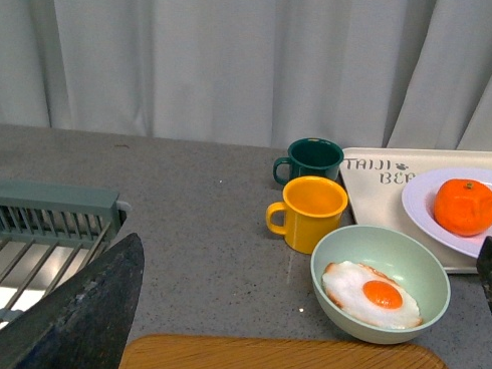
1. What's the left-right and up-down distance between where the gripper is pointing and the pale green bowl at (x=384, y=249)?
11.6 centimeters to the right and 22.6 centimeters down should do it.
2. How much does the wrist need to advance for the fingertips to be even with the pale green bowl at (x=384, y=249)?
Something like 26.5 centimeters.
